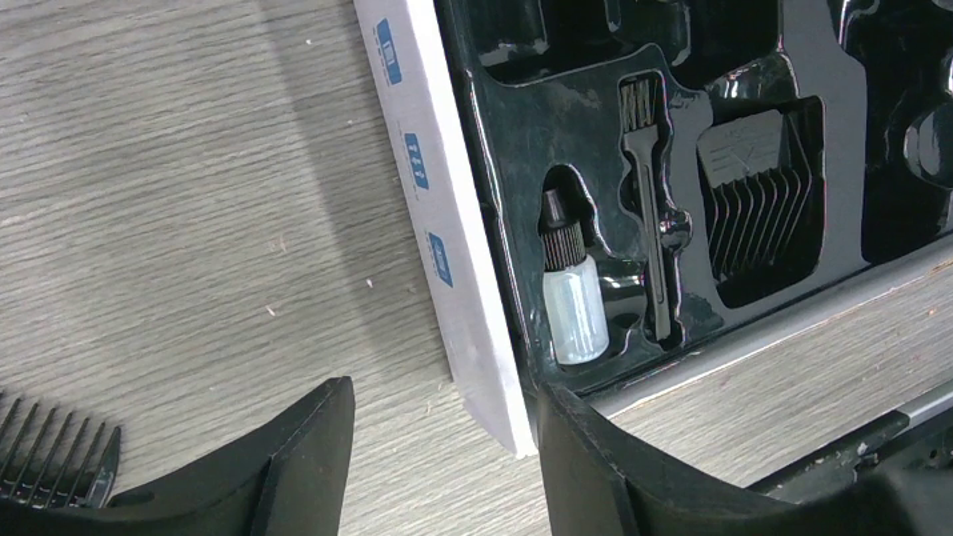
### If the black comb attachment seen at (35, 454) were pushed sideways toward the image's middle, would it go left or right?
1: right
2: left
1

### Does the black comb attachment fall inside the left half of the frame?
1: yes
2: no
1

